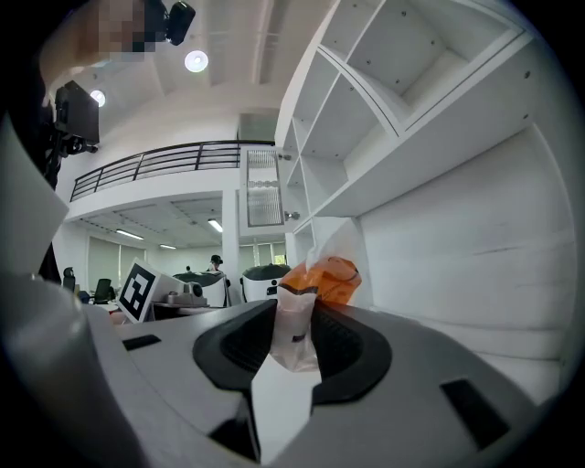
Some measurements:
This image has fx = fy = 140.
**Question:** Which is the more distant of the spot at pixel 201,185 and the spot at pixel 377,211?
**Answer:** the spot at pixel 201,185

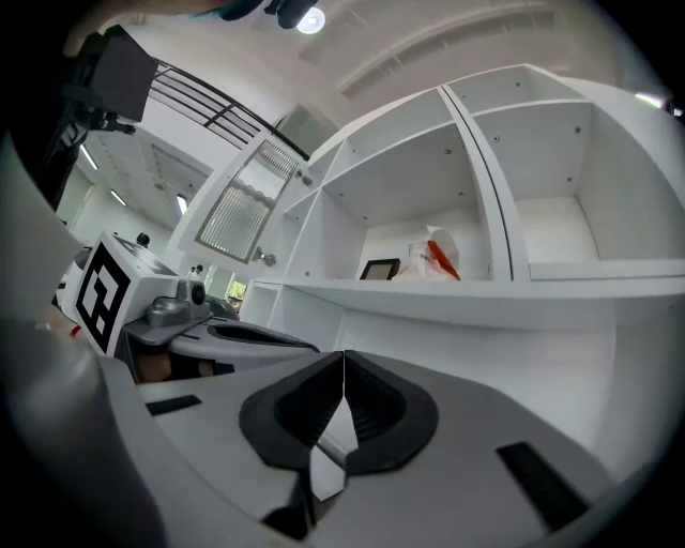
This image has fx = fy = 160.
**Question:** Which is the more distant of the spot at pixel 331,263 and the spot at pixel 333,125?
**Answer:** the spot at pixel 333,125

